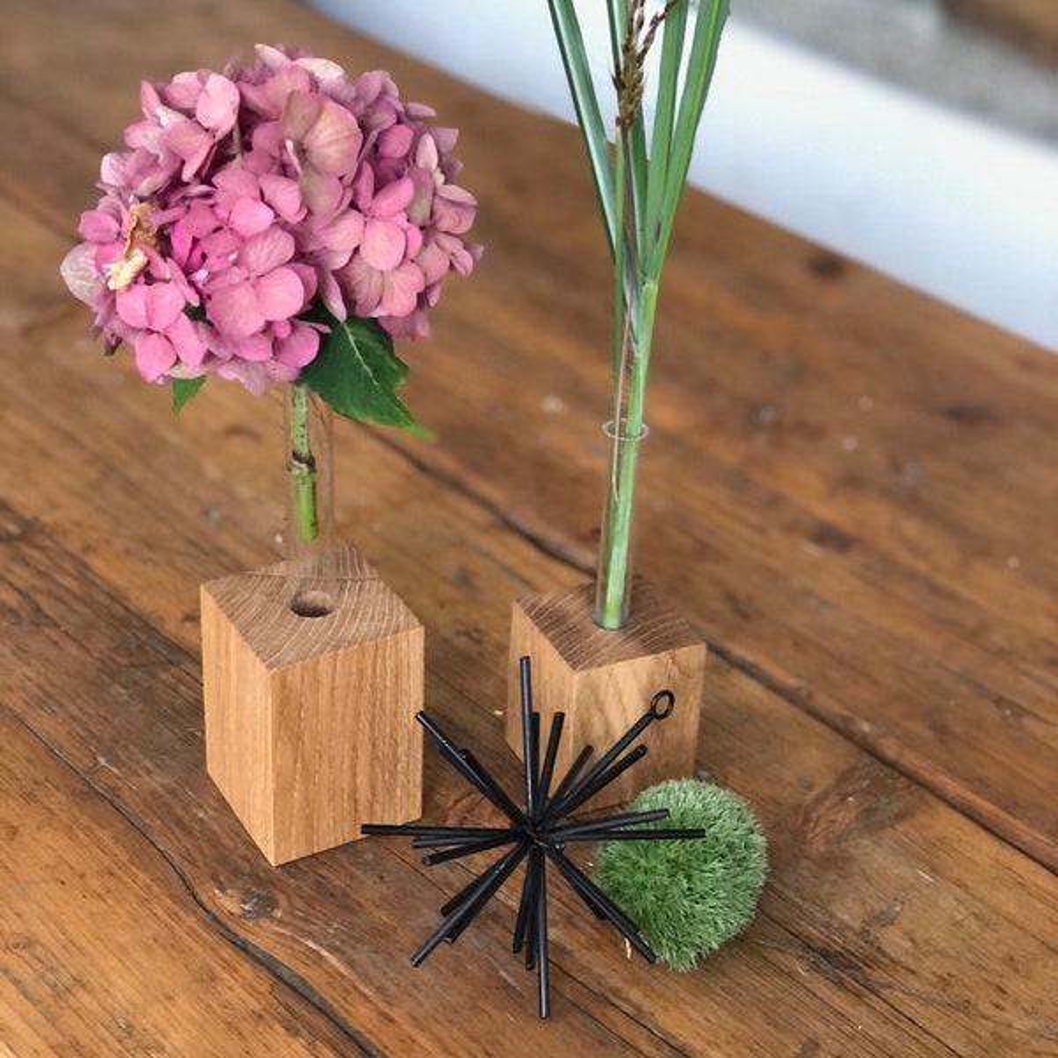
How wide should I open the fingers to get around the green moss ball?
0.053m
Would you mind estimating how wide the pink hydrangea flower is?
0.125m
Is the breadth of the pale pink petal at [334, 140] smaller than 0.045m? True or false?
true
